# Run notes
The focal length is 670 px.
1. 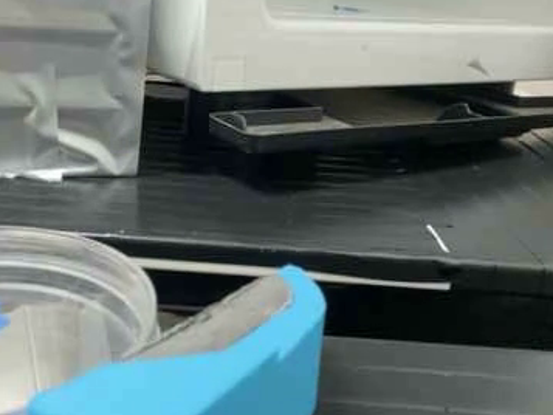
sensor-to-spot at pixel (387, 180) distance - 35.4 centimetres.
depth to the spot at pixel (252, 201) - 31.0 centimetres.
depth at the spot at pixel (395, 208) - 31.8 centimetres.
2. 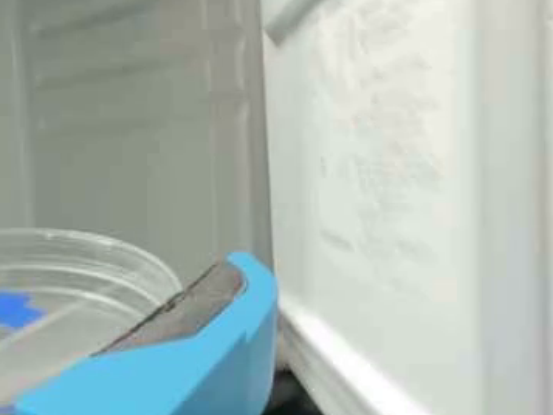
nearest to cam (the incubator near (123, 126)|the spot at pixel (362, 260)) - The spot at pixel (362, 260).
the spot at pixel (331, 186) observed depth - 32.5 centimetres.
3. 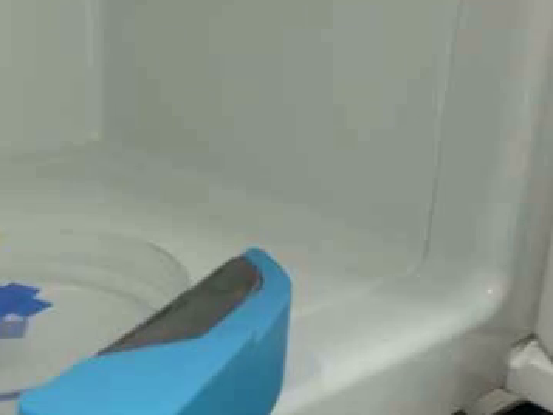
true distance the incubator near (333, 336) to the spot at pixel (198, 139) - 17.8 centimetres.
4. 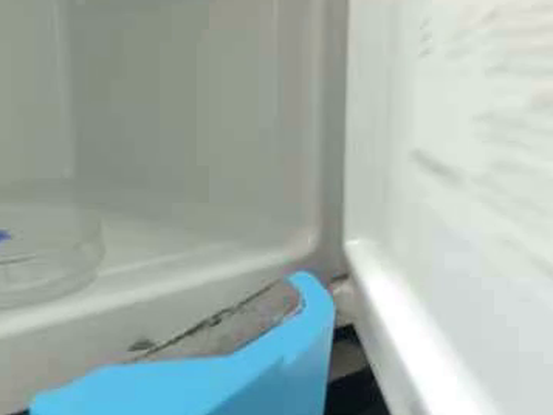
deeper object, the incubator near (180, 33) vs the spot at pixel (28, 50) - The spot at pixel (28, 50).
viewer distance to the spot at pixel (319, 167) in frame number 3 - 27.8 centimetres.
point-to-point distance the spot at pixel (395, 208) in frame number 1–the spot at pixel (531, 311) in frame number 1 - 7.2 centimetres.
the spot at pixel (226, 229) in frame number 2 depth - 46.5 centimetres.
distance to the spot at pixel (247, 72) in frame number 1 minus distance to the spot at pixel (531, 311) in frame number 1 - 5.5 centimetres.
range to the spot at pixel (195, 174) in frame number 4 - 39.9 centimetres.
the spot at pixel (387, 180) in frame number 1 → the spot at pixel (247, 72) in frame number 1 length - 9.1 centimetres.
